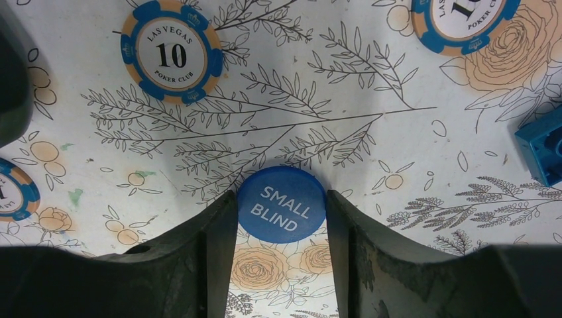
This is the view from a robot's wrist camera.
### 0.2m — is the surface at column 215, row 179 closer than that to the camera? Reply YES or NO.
YES.

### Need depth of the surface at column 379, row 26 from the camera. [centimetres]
Roughly 11.3cm.

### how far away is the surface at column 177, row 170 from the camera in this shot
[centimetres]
Roughly 14.3cm.

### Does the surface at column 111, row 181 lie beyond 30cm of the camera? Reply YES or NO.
NO.

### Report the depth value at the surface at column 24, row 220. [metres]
Roughly 0.156m.

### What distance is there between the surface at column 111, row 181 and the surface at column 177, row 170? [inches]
Roughly 1.4in.

